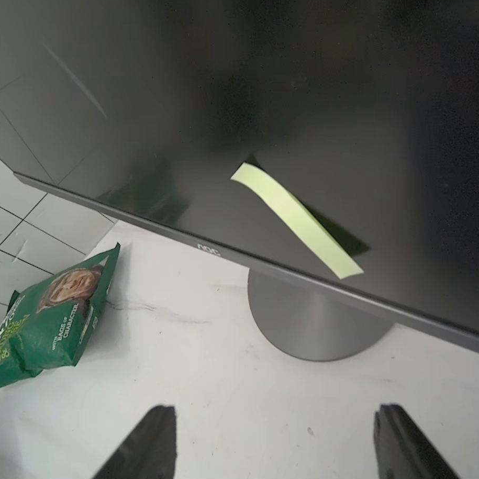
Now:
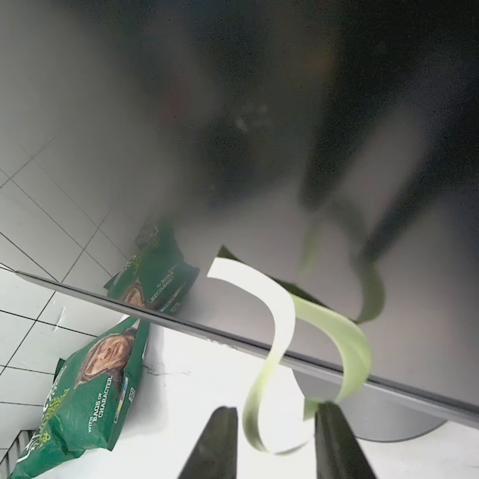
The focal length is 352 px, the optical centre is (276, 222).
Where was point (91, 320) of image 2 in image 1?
[52, 257]
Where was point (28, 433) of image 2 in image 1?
out of view
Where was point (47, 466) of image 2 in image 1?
[0, 383]
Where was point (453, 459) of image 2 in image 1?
[370, 375]
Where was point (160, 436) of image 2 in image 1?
[121, 361]
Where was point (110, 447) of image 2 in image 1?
[73, 365]
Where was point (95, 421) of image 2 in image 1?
[60, 340]
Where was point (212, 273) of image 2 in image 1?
[235, 177]
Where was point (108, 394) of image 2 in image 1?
[74, 319]
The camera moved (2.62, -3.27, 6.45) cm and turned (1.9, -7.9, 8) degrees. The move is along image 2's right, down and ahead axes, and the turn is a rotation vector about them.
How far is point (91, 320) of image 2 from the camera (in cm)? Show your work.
In image 1: (52, 257)
Lens distortion: small, but non-square pixels can throw off triangulation
Depth by eye ≈ 66.6 cm
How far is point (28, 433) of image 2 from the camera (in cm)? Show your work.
In image 1: out of view, so can't triangulate
Depth by eye ≈ 64.5 cm
